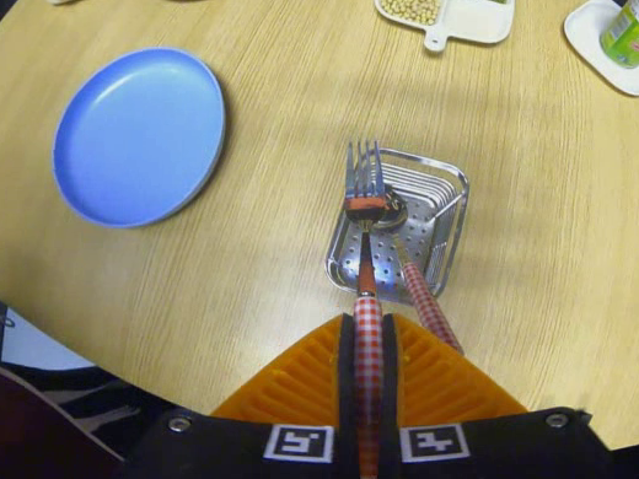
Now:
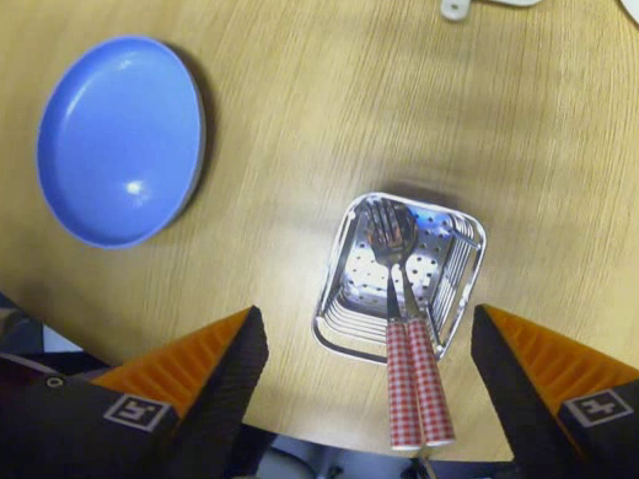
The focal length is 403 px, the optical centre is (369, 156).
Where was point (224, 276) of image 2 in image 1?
[225, 264]
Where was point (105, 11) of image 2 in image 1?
[134, 29]
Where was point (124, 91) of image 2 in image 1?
[151, 93]
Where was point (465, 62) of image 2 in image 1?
[442, 86]
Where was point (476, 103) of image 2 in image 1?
[451, 118]
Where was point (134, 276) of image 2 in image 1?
[134, 261]
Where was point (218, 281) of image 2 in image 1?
[219, 268]
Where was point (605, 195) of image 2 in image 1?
[562, 192]
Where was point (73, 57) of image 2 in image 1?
[98, 64]
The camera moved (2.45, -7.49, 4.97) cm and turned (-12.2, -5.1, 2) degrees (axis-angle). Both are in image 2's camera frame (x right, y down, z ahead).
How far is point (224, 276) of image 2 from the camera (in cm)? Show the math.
In image 1: (225, 264)
Lens distortion: too large to triangulate
Depth by eye ≈ 29.5 cm
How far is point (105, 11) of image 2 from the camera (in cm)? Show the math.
In image 1: (134, 29)
Lens distortion: too large to triangulate
Depth by eye ≈ 34.0 cm
